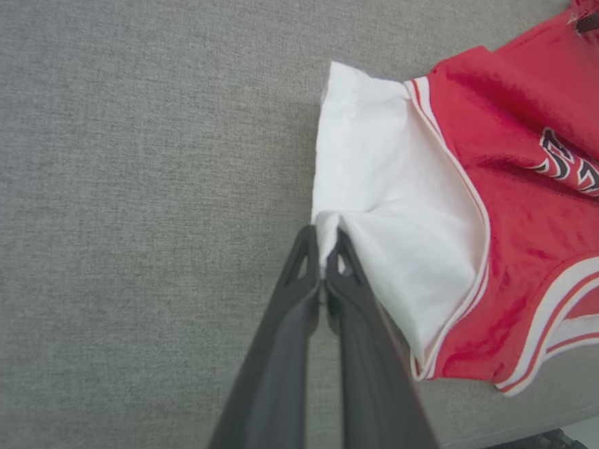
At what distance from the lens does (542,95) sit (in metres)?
0.191

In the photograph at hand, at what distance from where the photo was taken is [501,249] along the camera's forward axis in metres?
0.186

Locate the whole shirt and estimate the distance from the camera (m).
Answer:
(554, 183), 0.203 m

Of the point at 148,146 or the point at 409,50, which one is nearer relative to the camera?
the point at 148,146

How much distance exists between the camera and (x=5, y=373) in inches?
4.93

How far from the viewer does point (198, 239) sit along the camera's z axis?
5.91 inches

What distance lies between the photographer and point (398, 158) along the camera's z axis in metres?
0.165

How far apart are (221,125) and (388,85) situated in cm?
8.6

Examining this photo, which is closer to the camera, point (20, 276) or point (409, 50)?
point (20, 276)

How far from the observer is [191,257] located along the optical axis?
148 millimetres

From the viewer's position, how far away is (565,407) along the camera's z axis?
208mm

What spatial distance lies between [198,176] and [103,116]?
0.048 metres

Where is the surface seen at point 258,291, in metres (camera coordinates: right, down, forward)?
(-0.019, 0.031, 0.155)

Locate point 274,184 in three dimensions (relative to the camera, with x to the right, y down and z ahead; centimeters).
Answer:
(-1.2, -2.0, 16.3)

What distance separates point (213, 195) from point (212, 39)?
8.1cm

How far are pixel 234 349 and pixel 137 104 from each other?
119 mm

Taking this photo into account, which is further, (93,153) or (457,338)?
(457,338)

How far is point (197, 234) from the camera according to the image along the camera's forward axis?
15.0 centimetres
